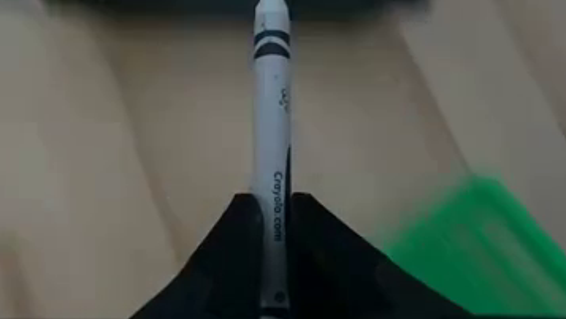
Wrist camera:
<question>Estimate the distance from the camera to the single grey crayon near 268,129. Answer in centimeters. Use a full sentence.</question>
<answer>From the viewpoint of this photo, the single grey crayon near 268,129 is 10.9 cm away.</answer>
<question>Check: pixel 227,173 nearer than 50 cm to camera? Reply YES or NO.</question>
<answer>YES.</answer>
<question>Which of the two, pixel 381,162 or pixel 283,57, is further from the camera? Use a full sentence.</question>
<answer>Between pixel 381,162 and pixel 283,57, the object deeper in the scene is pixel 381,162.</answer>
<question>the depth at pixel 195,65 (centimeters)? Use a full sentence.</question>
<answer>The camera sees pixel 195,65 at a depth of 25.1 cm.</answer>
